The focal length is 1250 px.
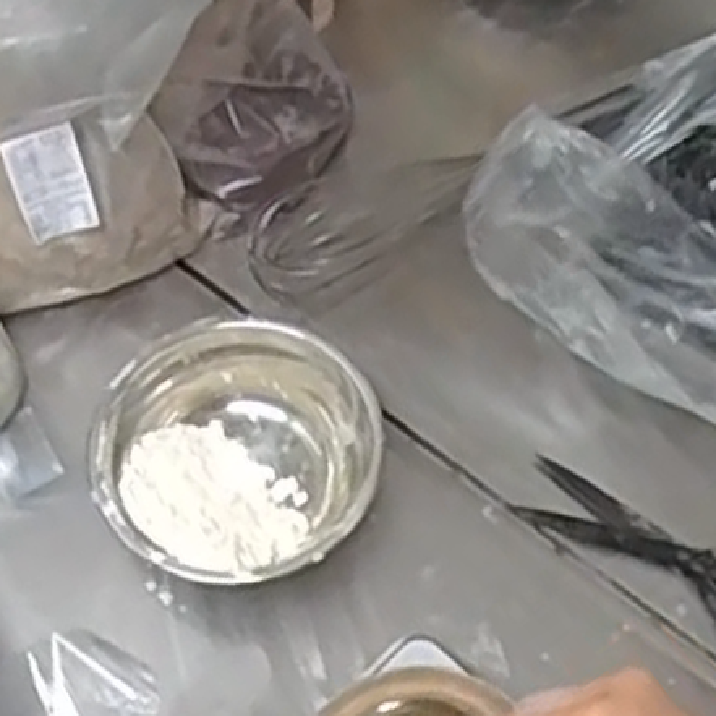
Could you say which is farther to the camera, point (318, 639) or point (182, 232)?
point (182, 232)

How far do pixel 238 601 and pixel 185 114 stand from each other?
0.291m

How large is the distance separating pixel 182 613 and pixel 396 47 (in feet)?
1.546

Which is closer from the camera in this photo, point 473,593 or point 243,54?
point 473,593

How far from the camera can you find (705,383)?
652 mm

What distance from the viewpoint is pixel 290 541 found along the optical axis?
2.137 feet

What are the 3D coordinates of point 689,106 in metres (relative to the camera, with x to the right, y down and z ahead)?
(0.185, -0.140, 0.710)

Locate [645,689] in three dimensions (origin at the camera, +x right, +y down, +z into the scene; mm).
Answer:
(101, 116, 436)

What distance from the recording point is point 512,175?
0.633m

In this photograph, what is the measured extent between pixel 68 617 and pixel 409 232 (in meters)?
0.302

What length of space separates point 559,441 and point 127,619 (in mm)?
274

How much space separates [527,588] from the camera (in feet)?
2.108

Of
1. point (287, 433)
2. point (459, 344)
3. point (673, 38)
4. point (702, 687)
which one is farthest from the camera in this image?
point (673, 38)

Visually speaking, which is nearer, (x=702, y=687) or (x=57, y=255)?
(x=702, y=687)

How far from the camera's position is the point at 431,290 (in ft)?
2.495

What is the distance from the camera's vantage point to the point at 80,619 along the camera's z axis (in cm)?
64.9

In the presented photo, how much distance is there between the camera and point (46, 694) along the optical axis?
60.0cm

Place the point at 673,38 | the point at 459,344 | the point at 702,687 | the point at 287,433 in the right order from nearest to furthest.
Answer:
the point at 702,687, the point at 287,433, the point at 459,344, the point at 673,38

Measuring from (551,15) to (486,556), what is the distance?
1.274ft

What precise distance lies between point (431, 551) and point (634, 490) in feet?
0.461

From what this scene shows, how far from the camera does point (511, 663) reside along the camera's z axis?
627 mm

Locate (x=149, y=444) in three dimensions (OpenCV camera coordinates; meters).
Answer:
(-0.113, 0.047, 0.671)

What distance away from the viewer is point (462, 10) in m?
0.910
